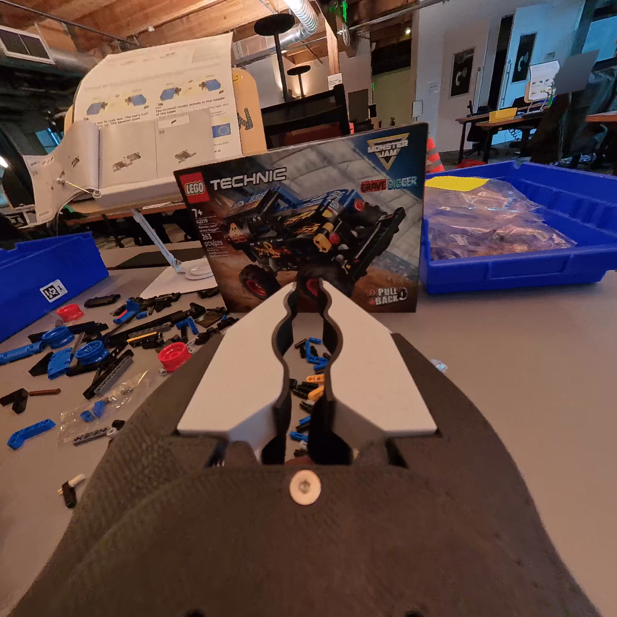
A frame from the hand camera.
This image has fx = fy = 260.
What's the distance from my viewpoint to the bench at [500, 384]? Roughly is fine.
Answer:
214 millimetres
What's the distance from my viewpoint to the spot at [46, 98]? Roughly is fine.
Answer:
4853 millimetres
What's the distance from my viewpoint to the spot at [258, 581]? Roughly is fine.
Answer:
39 millimetres
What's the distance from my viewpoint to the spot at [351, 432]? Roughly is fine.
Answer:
71 millimetres
